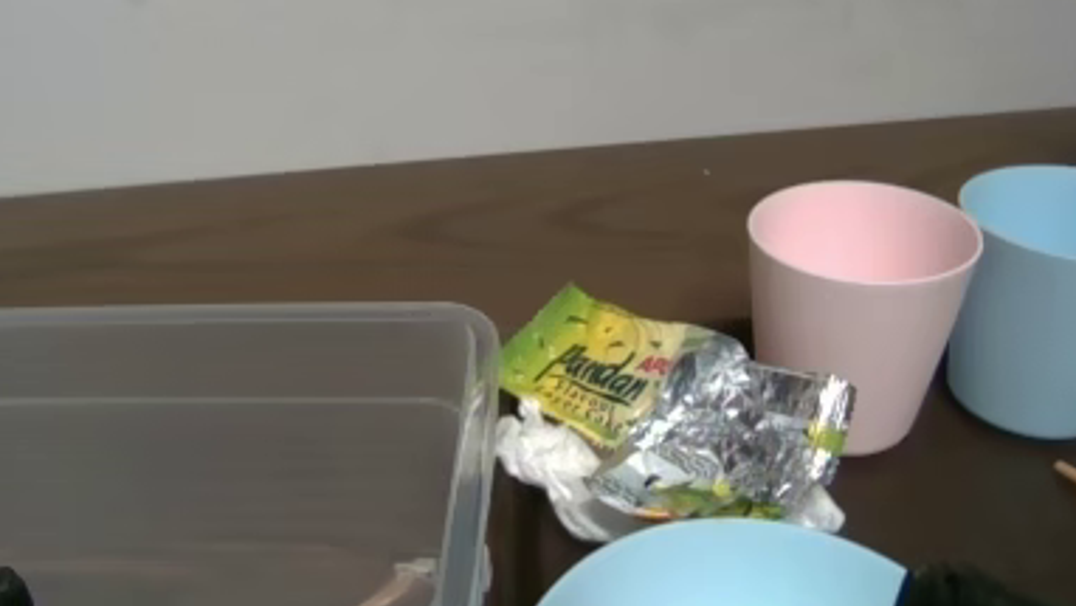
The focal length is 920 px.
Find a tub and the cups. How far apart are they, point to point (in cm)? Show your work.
Tub: pixel (18, 489), depth ≈ 32.1 cm
Cups: pixel (860, 303), depth ≈ 28.9 cm
Offset in the image plane ≈ 29.1 cm
Depth offset = 32.1 - 28.9 = 3.2 cm
Total distance = √(offset in the image plane² + depth offset²) = √(29.1² + 3.2²) = 29.3 cm
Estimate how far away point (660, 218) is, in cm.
52.0
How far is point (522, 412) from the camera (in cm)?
33.4
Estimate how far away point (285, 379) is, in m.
0.287
